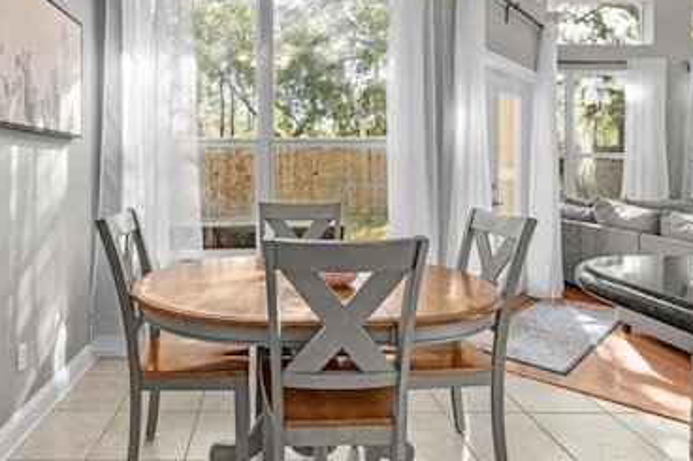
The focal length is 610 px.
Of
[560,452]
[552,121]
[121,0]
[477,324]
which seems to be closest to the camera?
[477,324]

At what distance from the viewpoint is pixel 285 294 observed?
2084mm

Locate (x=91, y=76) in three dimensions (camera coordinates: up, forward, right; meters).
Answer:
(0.93, 3.42, -1.54)

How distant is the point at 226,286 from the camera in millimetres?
2174

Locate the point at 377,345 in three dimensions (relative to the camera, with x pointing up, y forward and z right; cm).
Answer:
(-33, 183, 8)

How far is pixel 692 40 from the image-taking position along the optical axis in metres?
7.23

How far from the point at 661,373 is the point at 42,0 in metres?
3.83

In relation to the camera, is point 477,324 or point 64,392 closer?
point 477,324

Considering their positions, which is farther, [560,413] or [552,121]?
[552,121]

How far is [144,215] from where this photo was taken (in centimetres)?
353

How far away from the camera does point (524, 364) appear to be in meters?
3.79

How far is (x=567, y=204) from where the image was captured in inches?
254

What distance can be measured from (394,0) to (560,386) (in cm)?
235

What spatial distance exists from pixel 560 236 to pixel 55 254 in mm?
4140

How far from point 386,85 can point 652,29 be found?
4.78 metres

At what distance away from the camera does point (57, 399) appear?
9.64ft

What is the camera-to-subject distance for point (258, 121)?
376cm

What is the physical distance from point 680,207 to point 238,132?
4688 mm

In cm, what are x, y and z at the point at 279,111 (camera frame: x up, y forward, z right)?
(76, 377, -43)

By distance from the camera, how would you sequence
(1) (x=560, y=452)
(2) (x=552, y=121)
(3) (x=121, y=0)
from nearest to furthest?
(1) (x=560, y=452)
(3) (x=121, y=0)
(2) (x=552, y=121)

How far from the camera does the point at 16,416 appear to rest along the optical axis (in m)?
2.49

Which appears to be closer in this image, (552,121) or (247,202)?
(247,202)

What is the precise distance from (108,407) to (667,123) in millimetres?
6719
